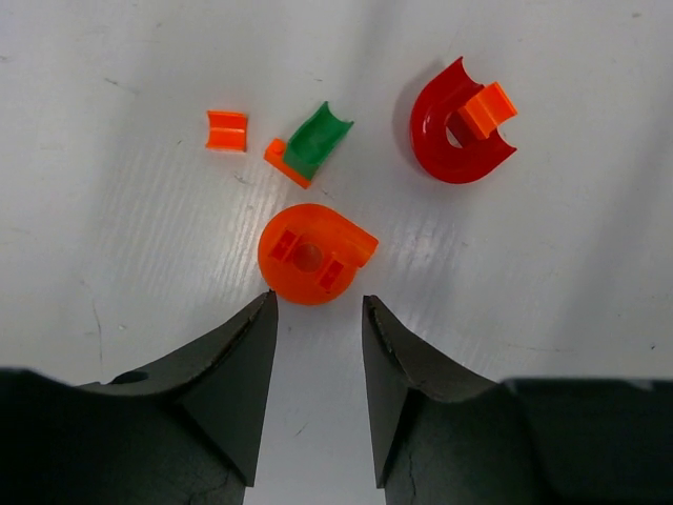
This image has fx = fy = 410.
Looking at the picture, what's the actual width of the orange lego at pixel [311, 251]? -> 4.6 cm
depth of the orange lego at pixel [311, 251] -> 18.5 cm
